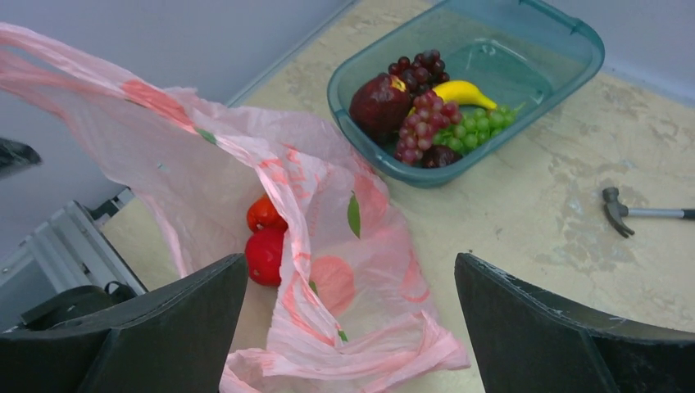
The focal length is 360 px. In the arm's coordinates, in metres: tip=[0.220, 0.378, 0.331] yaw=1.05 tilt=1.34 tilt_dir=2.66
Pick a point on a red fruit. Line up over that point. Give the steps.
Red fruit: pixel (264, 245)
Spot straight below the gripper: (391, 356)
Offset right in the picture ≈ -0.143 m
Offset up in the picture ≈ 0.119 m
Picture right, in the arm's axes = (cos(yaw), sin(yaw)) = (cos(1.05), sin(1.05)) = (0.498, 0.867)
Picture up, in the arm's axes = (-sin(yaw), cos(yaw)) = (-0.867, 0.498)
Move = offset right · picture right + offset up · picture up = -0.143 · (0.498, 0.867) + 0.119 · (-0.867, 0.498) = (-0.174, -0.065) m
Target = tip + move = (0.220, 0.378) + (-0.174, -0.065) = (0.046, 0.313) m
Distance to move = √((-0.174)² + (-0.065)²) = 0.186 m
Lined up already (within 0.02 m)? 0.186 ≥ 0.02, so no
